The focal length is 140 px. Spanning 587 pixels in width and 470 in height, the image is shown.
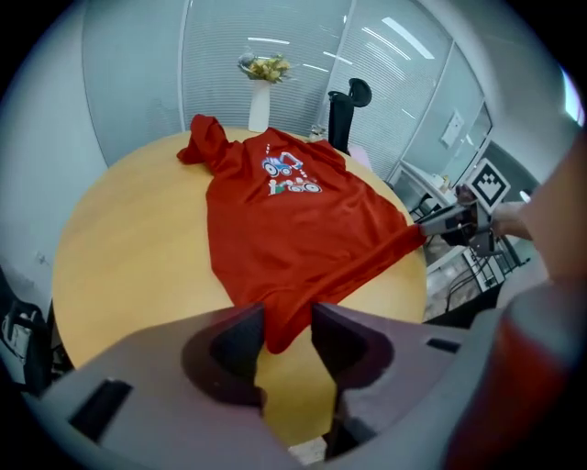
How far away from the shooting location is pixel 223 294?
12.2cm

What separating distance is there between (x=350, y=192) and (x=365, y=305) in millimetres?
234

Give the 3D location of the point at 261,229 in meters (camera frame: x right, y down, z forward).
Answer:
(-0.039, -0.007, 0.178)

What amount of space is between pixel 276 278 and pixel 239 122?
4.073 feet

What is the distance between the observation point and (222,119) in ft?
2.701

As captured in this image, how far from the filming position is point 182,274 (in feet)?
0.402

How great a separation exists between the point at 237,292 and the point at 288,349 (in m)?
0.072

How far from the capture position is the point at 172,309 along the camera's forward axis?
9.9 centimetres

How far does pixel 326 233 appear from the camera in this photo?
0.199 metres

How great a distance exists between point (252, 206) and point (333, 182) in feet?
0.659

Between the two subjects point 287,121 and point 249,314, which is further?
point 287,121

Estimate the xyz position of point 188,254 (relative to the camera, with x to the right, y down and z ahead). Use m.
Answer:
(-0.120, 0.024, 0.138)

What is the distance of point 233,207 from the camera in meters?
0.189

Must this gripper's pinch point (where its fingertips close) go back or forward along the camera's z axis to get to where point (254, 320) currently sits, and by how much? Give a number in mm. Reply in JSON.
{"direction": "back", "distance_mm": 34}

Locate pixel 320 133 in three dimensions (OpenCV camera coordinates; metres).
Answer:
(0.131, -0.455, 0.536)

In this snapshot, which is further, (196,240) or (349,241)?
(349,241)

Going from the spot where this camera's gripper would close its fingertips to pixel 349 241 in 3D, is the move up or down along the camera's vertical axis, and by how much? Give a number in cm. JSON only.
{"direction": "up", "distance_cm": 4.2}

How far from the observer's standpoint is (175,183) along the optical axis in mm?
216

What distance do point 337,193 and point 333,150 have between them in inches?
8.60

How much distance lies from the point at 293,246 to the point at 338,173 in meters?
0.282

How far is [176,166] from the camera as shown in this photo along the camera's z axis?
0.843 ft

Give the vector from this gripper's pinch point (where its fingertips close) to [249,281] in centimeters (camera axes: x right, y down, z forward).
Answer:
(-4.9, -0.7, 2.1)

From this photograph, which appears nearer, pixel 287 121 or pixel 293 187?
pixel 293 187

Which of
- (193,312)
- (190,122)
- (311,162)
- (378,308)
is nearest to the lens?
(193,312)

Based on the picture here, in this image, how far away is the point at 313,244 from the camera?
0.179 metres

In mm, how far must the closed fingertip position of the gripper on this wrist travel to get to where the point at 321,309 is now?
31

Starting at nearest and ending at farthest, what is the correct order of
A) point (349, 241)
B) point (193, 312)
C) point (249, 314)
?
point (249, 314), point (193, 312), point (349, 241)
